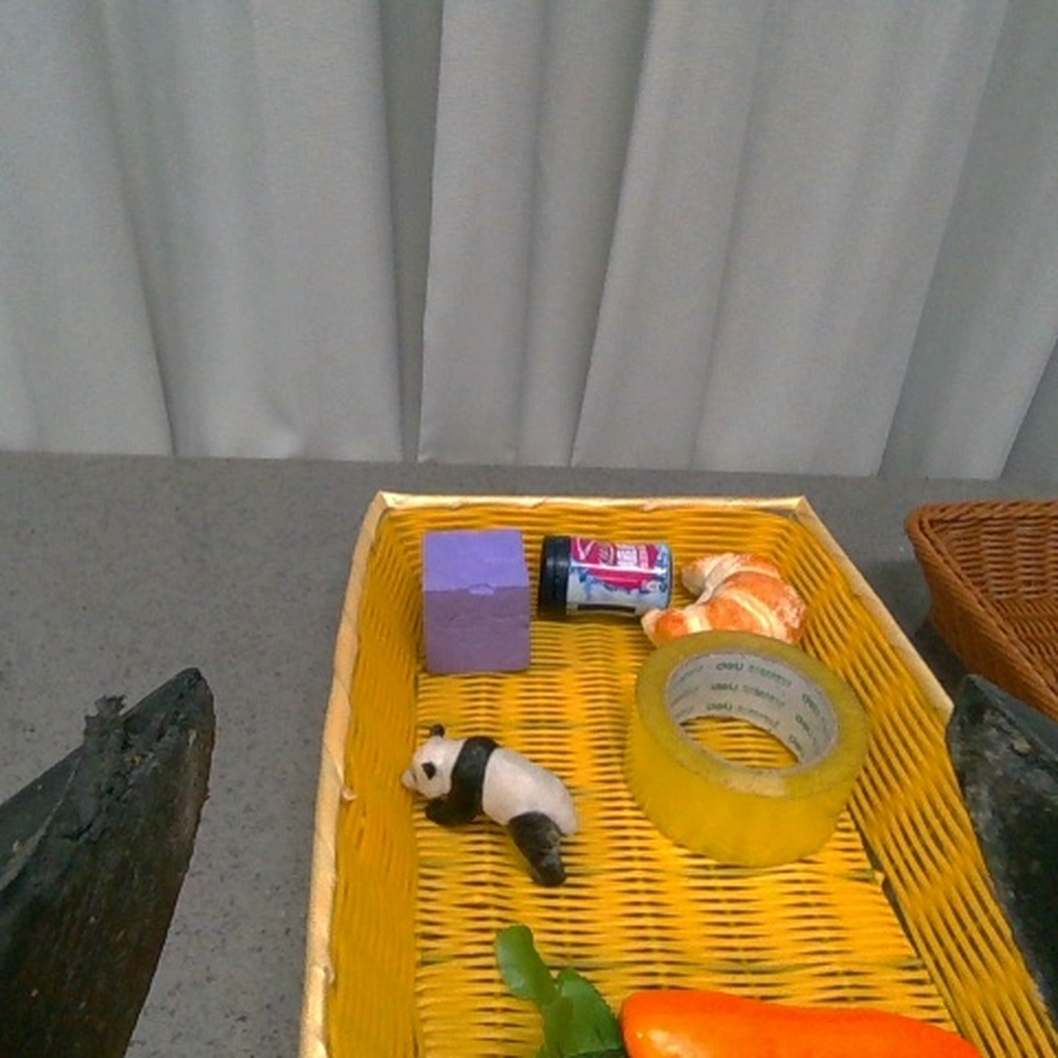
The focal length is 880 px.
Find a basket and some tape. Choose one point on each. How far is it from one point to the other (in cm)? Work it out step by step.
Basket: pixel (887, 920), depth ≈ 38.2 cm
Tape: pixel (750, 816), depth ≈ 38.3 cm
Offset in the image plane ≈ 7.5 cm
Depth offset = 38.3 - 38.2 = 0.1 cm
Distance = sqrt(offset in the image plane^2 + depth offset^2) = sqrt(7.5^2 + 0.1^2) = 7.5 cm
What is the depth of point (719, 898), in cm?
38.7
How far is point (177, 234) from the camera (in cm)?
62.7
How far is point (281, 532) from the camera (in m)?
0.620
